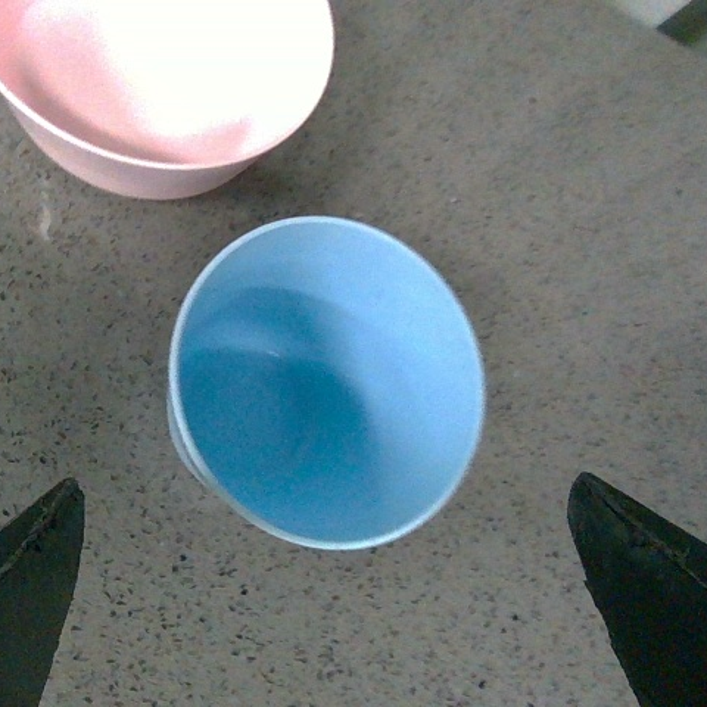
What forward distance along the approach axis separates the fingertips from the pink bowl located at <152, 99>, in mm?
163 mm along the approach axis.

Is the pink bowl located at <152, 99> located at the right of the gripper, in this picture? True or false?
False

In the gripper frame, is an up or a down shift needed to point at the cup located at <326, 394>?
In the gripper's own frame, the vertical direction toward the cup located at <326, 394> is down.

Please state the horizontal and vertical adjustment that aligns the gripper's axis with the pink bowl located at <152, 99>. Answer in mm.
The gripper should go 55 mm to the left and 45 mm up.

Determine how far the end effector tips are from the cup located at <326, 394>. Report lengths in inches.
Estimated at 4.2 in.

